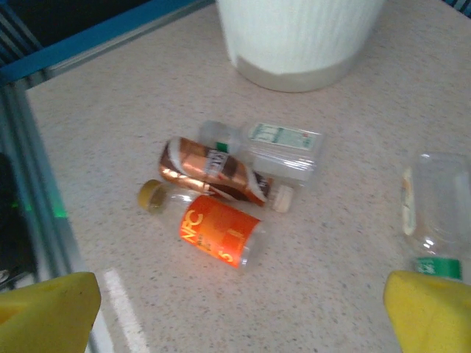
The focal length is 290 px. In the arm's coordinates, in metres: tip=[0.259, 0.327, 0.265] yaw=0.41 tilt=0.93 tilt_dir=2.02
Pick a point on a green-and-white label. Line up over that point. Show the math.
Green-and-white label: pixel (282, 136)
Where the gripper would land: (254, 312)
Offset right in the picture ≈ 0.042 m
Offset up in the picture ≈ 0.186 m
Picture right, in the arm's axes = (cos(yaw), sin(yaw)) = (cos(0.41), sin(0.41)) = (0.917, 0.399)
Picture up, in the arm's axes = (-sin(yaw), cos(yaw)) = (-0.399, 0.917)
Move = offset right × picture right + offset up × picture up = 0.042 × (0.917, 0.399) + 0.186 × (-0.399, 0.917) = (-0.036, 0.187) m
New position = tip + move = (0.259, 0.327) + (-0.036, 0.187) = (0.223, 0.514) m
Length of the move = √((-0.036)² + 0.187²) = 0.190 m
Already lined up (within 0.02 m)? 0.190 ≥ 0.02, so no
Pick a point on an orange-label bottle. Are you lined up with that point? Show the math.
Orange-label bottle: pixel (219, 234)
Where the gripper would land: (254, 312)
Offset right in the picture ≈ -0.032 m
Offset up in the picture ≈ 0.073 m
Picture right, in the arm's axes = (cos(yaw), sin(yaw)) = (cos(0.41), sin(0.41)) = (0.917, 0.399)
Picture up, in the arm's axes = (-sin(yaw), cos(yaw)) = (-0.399, 0.917)
Move = offset right × picture right + offset up × picture up = -0.032 × (0.917, 0.399) + 0.073 × (-0.399, 0.917) = (-0.058, 0.054) m
New position = tip + move = (0.259, 0.327) + (-0.058, 0.054) = (0.201, 0.381) m
Length of the move = √((-0.058)² + 0.054²) = 0.079 m
Lined up (within 0.02 m)? 0.079 ≥ 0.02, so no
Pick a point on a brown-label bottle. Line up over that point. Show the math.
Brown-label bottle: pixel (214, 173)
Where the gripper would land: (254, 312)
Offset right in the picture ≈ -0.040 m
Offset up in the picture ≈ 0.146 m
Picture right, in the arm's axes = (cos(yaw), sin(yaw)) = (cos(0.41), sin(0.41)) = (0.917, 0.399)
Picture up, in the arm's axes = (-sin(yaw), cos(yaw)) = (-0.399, 0.917)
Move = offset right × picture right + offset up × picture up = -0.040 × (0.917, 0.399) + 0.146 × (-0.399, 0.917) = (-0.095, 0.118) m
New position = tip + move = (0.259, 0.327) + (-0.095, 0.118) = (0.164, 0.445) m
Length of the move = √((-0.095)² + 0.118²) = 0.151 m
Already lined up (within 0.02 m)? 0.151 ≥ 0.02, so no
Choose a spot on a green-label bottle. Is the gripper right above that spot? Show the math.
Green-label bottle: pixel (430, 213)
Where the gripper would land: (254, 312)
Offset right in the picture ≈ 0.190 m
Offset up in the picture ≈ 0.092 m
Picture right, in the arm's axes = (cos(yaw), sin(yaw)) = (cos(0.41), sin(0.41)) = (0.917, 0.399)
Picture up, in the arm's axes = (-sin(yaw), cos(yaw)) = (-0.399, 0.917)
Move = offset right × picture right + offset up × picture up = 0.190 × (0.917, 0.399) + 0.092 × (-0.399, 0.917) = (0.138, 0.160) m
New position = tip + move = (0.259, 0.327) + (0.138, 0.160) = (0.397, 0.487) m
Length of the move = √(0.138² + 0.160²) = 0.211 m
Lined up (within 0.02 m)? 0.211 ≥ 0.02, so no
